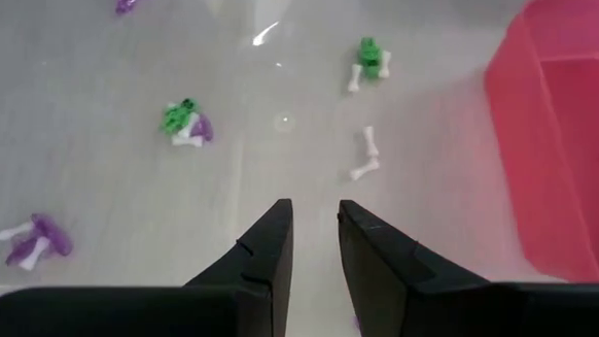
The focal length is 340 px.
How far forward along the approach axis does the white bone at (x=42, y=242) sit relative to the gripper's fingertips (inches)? 4in.
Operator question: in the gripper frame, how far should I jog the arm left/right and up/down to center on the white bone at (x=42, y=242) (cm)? 20cm to the left, then 9cm down.
